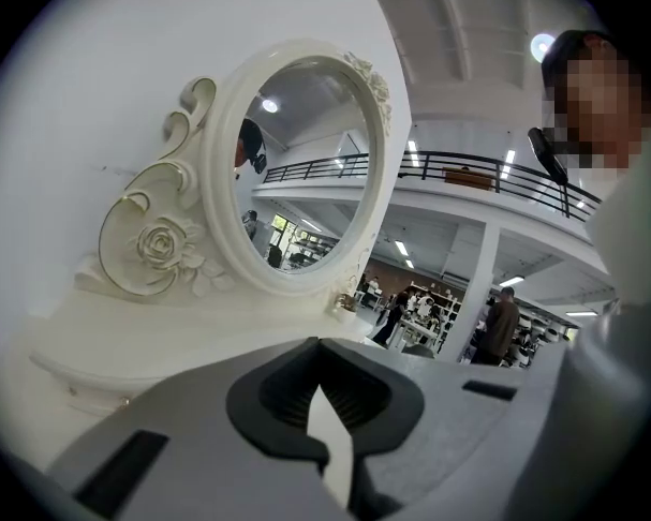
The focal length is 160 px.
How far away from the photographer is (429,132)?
10.054ft

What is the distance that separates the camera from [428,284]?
4.611m

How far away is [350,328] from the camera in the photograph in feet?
1.485

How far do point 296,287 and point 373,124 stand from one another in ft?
1.794

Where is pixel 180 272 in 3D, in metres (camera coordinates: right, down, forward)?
(-0.201, 0.017, 0.177)

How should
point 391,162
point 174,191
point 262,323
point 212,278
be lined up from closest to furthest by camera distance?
point 174,191 → point 212,278 → point 262,323 → point 391,162

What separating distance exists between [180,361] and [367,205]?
582mm

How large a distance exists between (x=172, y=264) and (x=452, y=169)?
135.65 inches

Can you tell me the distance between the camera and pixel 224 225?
20.1 cm

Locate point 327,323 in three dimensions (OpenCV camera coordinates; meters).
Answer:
(0.007, 0.176, 0.433)

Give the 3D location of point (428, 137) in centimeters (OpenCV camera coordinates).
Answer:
(268.0, -315.1, 319.8)

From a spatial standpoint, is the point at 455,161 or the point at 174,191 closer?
the point at 174,191

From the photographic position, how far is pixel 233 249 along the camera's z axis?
223 millimetres

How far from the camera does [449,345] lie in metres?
1.652

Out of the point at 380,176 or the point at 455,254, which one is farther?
the point at 455,254

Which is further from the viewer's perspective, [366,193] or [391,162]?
[391,162]

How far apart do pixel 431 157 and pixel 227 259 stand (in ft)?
11.903

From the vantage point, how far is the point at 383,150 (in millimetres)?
465

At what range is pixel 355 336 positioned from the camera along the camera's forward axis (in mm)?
445

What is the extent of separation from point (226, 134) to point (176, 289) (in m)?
0.227

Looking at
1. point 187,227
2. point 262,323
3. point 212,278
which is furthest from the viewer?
point 262,323

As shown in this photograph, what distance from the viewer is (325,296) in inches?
18.66

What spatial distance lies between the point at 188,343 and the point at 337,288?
1.359 ft
